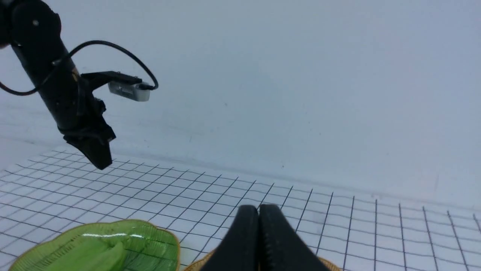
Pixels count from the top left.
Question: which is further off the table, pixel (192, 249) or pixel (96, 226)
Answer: Pixel (96, 226).

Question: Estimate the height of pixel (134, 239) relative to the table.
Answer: 21 millimetres.

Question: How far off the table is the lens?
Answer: 386 millimetres.

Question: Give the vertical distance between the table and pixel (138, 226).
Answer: 40 millimetres.

